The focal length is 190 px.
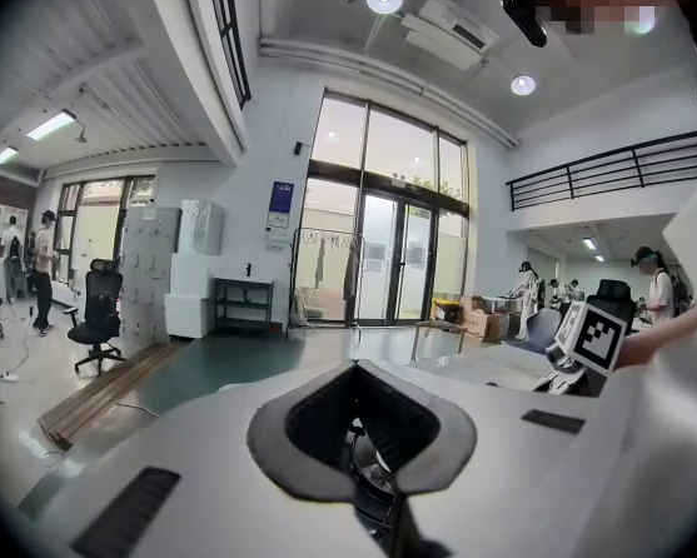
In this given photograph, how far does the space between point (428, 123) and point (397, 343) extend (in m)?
4.366

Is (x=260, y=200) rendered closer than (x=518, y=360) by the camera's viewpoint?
No

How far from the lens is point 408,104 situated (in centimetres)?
271.8

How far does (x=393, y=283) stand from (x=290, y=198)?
2.118m

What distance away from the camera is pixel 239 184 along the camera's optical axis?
2.217m

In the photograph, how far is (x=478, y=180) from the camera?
323.2 cm

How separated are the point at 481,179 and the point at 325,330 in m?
4.336

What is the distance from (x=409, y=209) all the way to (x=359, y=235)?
1128 mm

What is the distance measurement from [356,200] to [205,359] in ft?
9.463

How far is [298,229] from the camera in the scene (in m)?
2.505

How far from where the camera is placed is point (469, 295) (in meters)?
3.201

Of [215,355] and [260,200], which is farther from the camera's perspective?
[260,200]

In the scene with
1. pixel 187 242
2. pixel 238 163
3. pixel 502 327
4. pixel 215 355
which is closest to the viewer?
pixel 215 355

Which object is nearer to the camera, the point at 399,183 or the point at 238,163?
the point at 238,163

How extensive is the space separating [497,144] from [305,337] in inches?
236.50

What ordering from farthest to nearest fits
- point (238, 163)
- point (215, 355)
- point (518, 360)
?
point (238, 163)
point (215, 355)
point (518, 360)

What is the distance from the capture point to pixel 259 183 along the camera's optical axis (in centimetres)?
229.0

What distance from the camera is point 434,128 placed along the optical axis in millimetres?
3146

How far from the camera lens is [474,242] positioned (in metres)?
3.360

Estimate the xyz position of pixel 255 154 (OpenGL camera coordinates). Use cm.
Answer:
(-132.5, 175.2, -222.5)

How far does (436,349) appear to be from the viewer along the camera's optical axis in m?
2.350

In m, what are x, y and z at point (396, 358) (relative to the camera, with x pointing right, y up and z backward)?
(0.544, -0.924, -2.072)

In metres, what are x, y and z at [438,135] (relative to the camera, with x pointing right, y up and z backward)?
(1.923, 3.059, -3.190)
